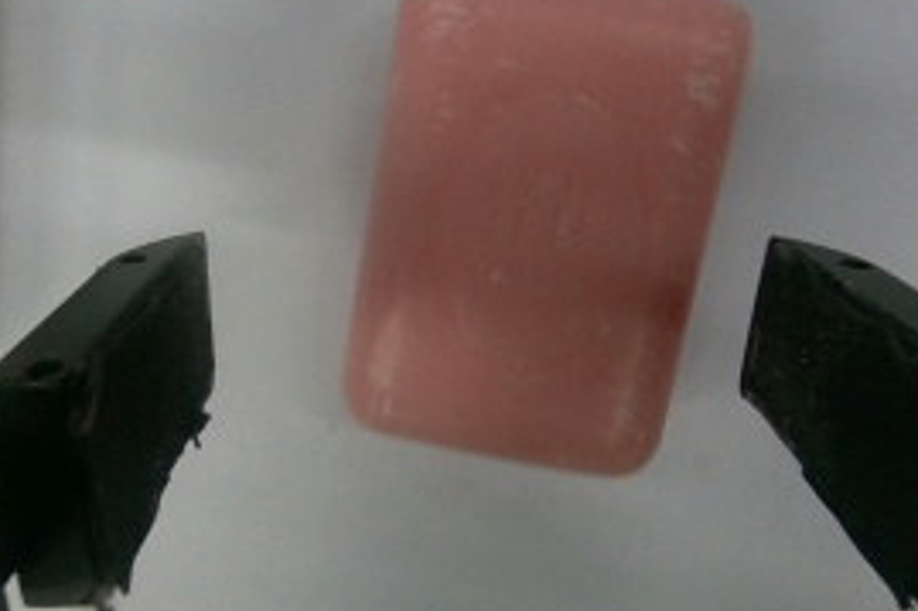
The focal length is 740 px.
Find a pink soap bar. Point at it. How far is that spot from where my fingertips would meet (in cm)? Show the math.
Where the fingertips would meet: at (463, 291), depth: about 11.2 cm
Pink soap bar: at (568, 73), depth: about 10.6 cm
Ahead = object depth - fingertip depth = 10.6 - 11.2 = -0.6 cm
Right of the fingertips: about 1.4 cm
Down from the fingertips: about -3.1 cm
Total distance = sqrt(ahead^2 + right^2 + down^2) = sqrt((-0.6)^2 + 1.4^2 + (-3.1)^2) = 3.5 cm
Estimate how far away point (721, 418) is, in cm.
14.5
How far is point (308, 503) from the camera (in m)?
0.154
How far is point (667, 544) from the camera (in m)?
0.150
